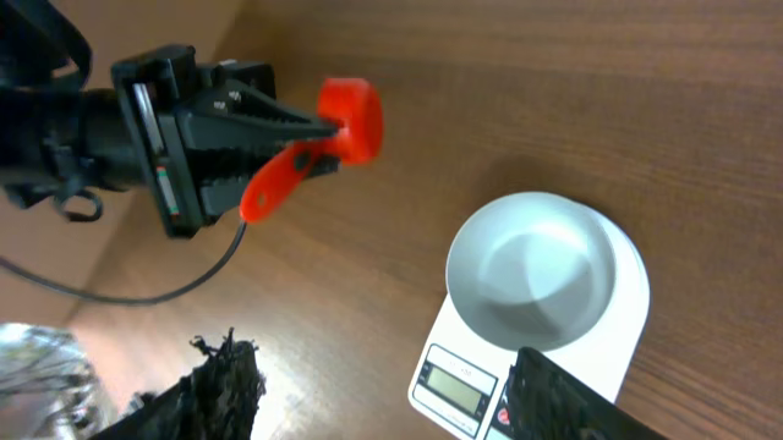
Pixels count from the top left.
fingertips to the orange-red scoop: 171 mm.
